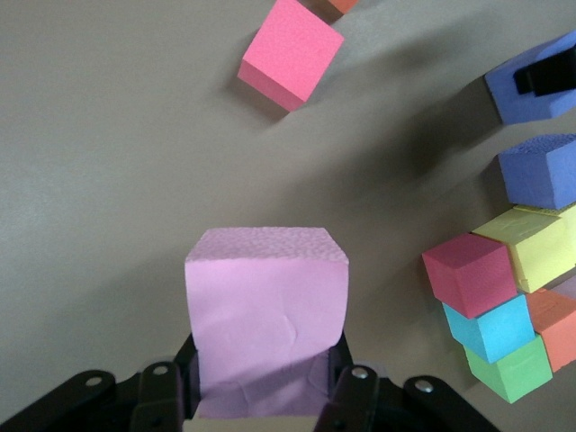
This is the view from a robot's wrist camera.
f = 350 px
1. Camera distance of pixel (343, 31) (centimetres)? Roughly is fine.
33 cm
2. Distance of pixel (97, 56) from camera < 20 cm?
nope
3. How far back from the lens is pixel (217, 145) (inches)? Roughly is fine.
13 in
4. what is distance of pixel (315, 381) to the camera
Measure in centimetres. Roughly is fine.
13 cm
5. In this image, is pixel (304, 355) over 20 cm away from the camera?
nope
